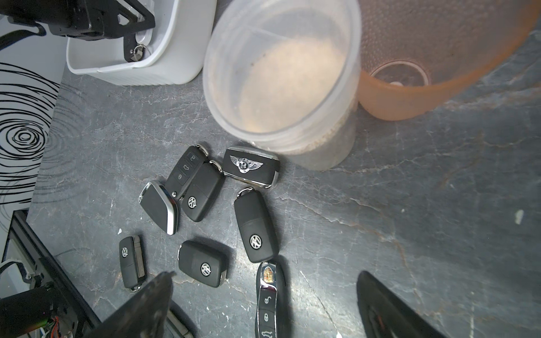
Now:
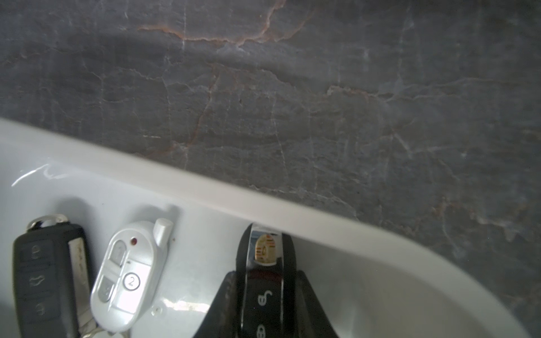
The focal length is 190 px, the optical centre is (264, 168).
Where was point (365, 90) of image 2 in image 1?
out of view
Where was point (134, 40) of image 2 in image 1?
out of view
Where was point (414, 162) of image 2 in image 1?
out of view
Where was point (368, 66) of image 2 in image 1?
out of view
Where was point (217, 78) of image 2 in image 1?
out of view
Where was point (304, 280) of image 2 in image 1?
on the gripper
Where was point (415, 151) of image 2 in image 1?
out of view
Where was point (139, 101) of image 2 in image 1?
out of view
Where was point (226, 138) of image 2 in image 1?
out of view
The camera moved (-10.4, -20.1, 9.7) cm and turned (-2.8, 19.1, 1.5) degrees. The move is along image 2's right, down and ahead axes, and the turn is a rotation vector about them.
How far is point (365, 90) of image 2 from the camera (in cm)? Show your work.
Match in image 1: out of view, so can't triangulate
Depth by eye ≈ 10.4 cm
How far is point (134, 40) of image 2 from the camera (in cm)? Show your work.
Match in image 1: out of view, so can't triangulate
Depth by eye ≈ 12.1 cm
